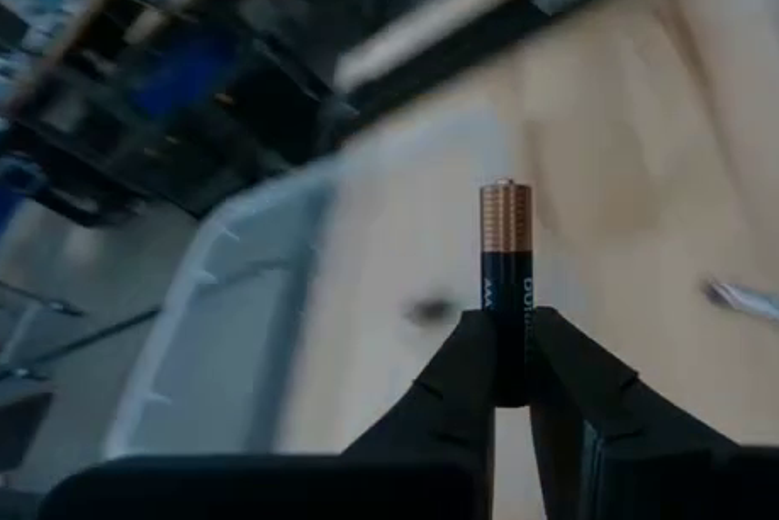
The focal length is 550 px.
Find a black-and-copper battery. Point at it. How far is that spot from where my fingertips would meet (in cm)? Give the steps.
Where the fingertips would meet: at (497, 337), depth ≈ 11.0 cm
Black-and-copper battery: at (504, 196), depth ≈ 10.9 cm
Ahead = object depth − fingertip depth = 10.9 − 11.0 = -0.1 cm
Right of the fingertips ≈ 0.1 cm
Down from the fingertips ≈ -2.8 cm
Total distance = √(ahead² + right² + down²) = √((-0.1)² + 0.1² + (-2.8)²) = 2.8 cm
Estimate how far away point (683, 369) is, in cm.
29.7
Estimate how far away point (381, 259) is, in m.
0.507
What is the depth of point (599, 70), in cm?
46.1
